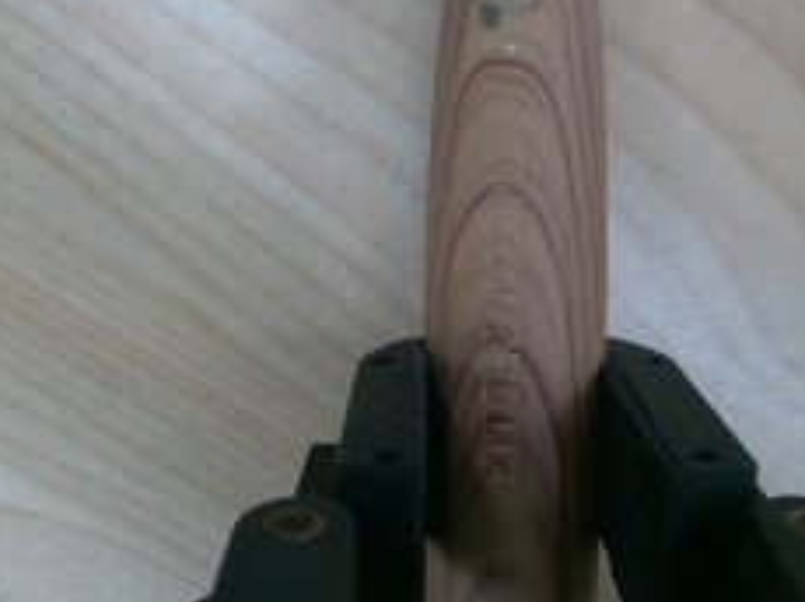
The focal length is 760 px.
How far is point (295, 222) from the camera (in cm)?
11.8
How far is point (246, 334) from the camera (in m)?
0.118
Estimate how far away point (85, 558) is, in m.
0.119
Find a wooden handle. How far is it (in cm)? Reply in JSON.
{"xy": [512, 309], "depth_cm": 8.8}
